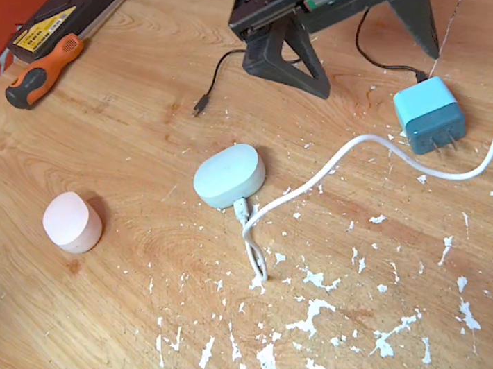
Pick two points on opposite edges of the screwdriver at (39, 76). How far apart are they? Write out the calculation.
Physical size ≈ 11.2 cm
Opposite edges: (12, 104), (78, 38)
Apparent size = √((78 - 12)² + (104 - 38)²) = 93 px
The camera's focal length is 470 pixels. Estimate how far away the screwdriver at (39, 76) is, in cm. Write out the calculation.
Distance = focal length × physical size / apparent size = 470 × 11.2 / 93 = 56.6 cm
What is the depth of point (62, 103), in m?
0.558
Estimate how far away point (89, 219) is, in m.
0.414
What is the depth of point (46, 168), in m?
0.506
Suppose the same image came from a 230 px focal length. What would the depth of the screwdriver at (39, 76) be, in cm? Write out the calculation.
Distance = focal length × physical size / apparent size = 230 × 11.2 / 93 = 27.7 cm
